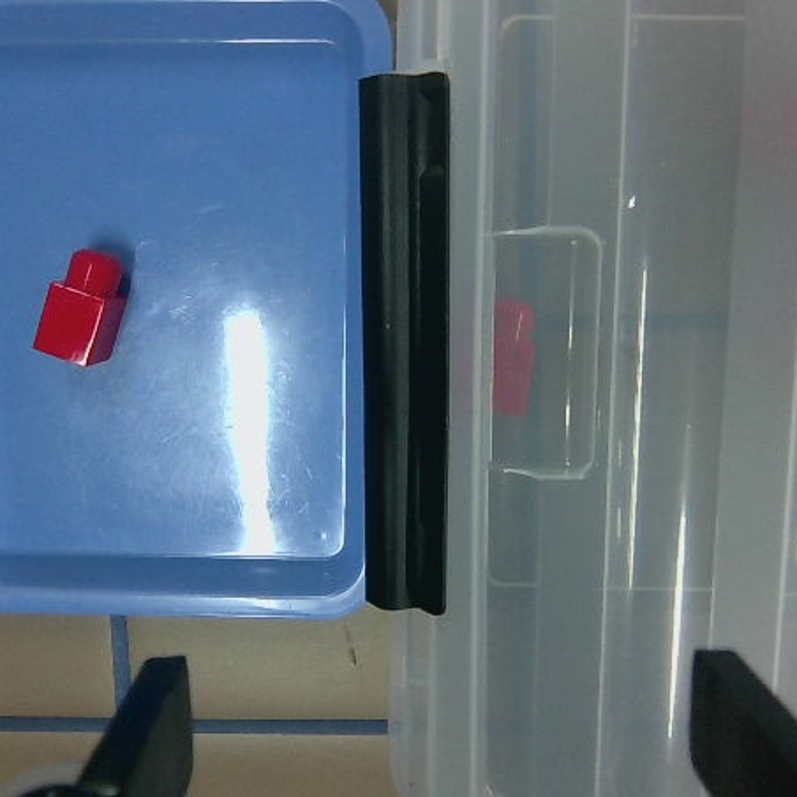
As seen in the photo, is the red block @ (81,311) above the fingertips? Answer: yes
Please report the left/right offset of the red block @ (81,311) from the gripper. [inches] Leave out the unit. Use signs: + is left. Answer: 6.4
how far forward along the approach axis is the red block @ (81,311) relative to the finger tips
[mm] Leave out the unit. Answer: 266
